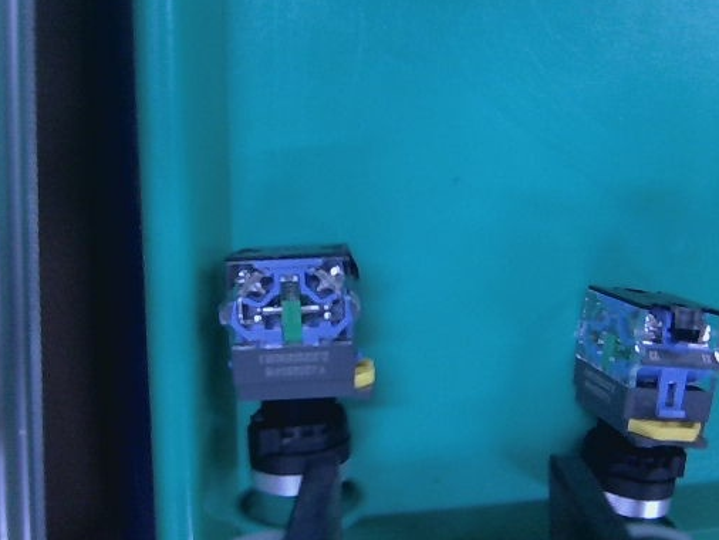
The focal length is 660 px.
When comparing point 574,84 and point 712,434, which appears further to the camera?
point 712,434

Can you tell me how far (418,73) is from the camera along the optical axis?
200mm

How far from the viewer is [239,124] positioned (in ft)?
0.640

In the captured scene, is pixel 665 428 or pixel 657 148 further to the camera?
pixel 657 148

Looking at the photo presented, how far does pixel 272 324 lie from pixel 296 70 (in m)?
0.076

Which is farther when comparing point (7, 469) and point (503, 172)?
point (503, 172)

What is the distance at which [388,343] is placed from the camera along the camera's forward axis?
8.31 inches

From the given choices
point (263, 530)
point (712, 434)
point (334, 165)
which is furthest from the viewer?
point (712, 434)

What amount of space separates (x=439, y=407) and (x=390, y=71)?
4.25 inches

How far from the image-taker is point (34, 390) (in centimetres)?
14.1

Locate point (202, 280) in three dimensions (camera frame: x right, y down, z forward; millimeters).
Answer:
(-43, 3, 184)

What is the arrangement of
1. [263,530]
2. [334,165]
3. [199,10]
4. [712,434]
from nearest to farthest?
1. [263,530]
2. [199,10]
3. [334,165]
4. [712,434]

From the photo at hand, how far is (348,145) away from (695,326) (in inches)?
4.52

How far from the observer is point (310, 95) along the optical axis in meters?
0.196

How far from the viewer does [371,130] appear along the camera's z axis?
0.657 feet

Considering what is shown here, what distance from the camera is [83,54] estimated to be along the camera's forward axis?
0.619 ft

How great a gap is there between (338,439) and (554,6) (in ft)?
0.481

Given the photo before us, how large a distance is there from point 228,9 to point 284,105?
31 mm

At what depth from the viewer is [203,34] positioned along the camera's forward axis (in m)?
0.183

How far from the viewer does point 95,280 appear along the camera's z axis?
0.650ft

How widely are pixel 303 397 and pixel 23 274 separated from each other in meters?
0.076

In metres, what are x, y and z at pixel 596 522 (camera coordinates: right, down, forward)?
(0.048, 0.052, 0.134)

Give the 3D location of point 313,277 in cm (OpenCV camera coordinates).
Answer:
(-1.2, 0.2, 17.7)
